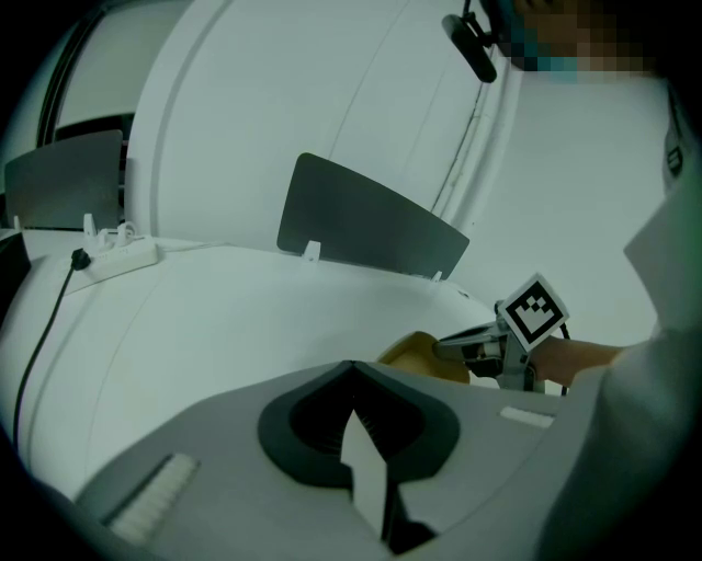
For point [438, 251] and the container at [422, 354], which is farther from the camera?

point [438, 251]

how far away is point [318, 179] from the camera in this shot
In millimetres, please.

336 mm

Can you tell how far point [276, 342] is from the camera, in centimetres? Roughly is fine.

20 cm

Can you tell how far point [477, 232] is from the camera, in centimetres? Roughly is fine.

75 cm

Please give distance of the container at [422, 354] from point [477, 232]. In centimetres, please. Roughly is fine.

84 cm

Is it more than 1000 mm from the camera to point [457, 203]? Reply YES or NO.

NO

